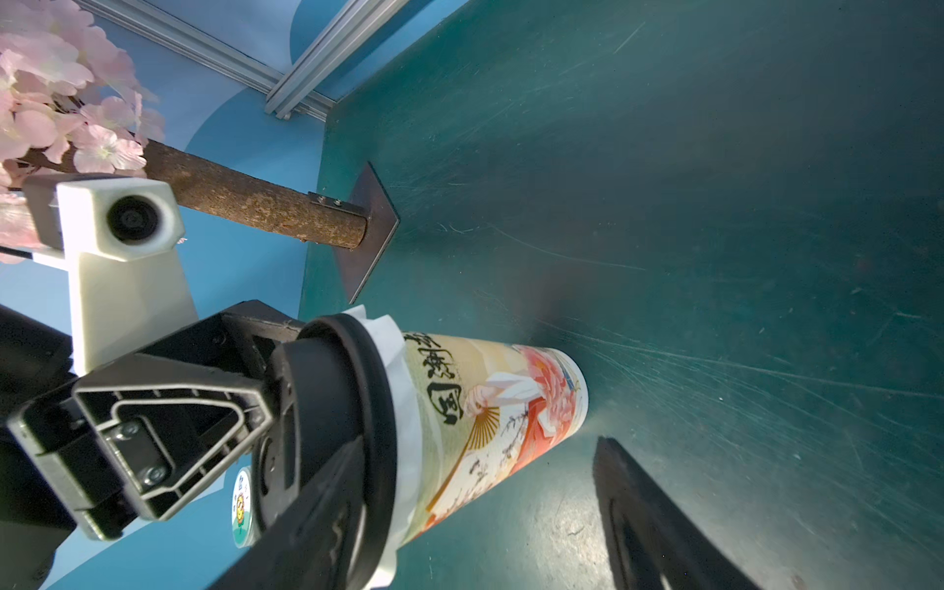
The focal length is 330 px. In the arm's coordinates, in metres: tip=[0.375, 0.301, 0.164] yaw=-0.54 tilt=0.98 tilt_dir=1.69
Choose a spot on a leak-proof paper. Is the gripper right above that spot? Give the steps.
Leak-proof paper: pixel (405, 408)
Spot straight below the gripper: (640, 417)
Offset right in the image ≈ -0.026 m
Offset up in the image ≈ 0.014 m
Image right, in the arm's axes = (cos(yaw), sin(yaw)) = (cos(-0.54), sin(-0.54)) = (0.858, -0.514)
Image up, in the arm's axes = (-sin(yaw), cos(yaw)) = (0.514, 0.858)
Move = offset right * image right + offset up * image up = -0.026 * (0.858, -0.514) + 0.014 * (0.514, 0.858) = (-0.015, 0.025) m
Target = tip + move = (0.375, 0.301) + (-0.015, 0.025) = (0.360, 0.326) m
Distance to move = sqrt((-0.015)^2 + 0.025^2) = 0.029 m
Lined up (within 0.02 m)? 0.029 >= 0.02, so no
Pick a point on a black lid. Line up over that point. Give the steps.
Black lid: pixel (327, 408)
Spot straight below the gripper: (640, 417)
Offset right in the image ≈ -0.034 m
Offset up in the image ≈ 0.014 m
Image right, in the arm's axes = (cos(yaw), sin(yaw)) = (cos(-0.54), sin(-0.54)) = (0.858, -0.514)
Image up, in the arm's axes = (-sin(yaw), cos(yaw)) = (0.514, 0.858)
Move = offset right * image right + offset up * image up = -0.034 * (0.858, -0.514) + 0.014 * (0.514, 0.858) = (-0.022, 0.029) m
Target = tip + move = (0.375, 0.301) + (-0.022, 0.029) = (0.353, 0.330) m
Distance to move = sqrt((-0.022)^2 + 0.029^2) = 0.036 m
Lined up before the move (within 0.02 m)? 0.036 >= 0.02, so no
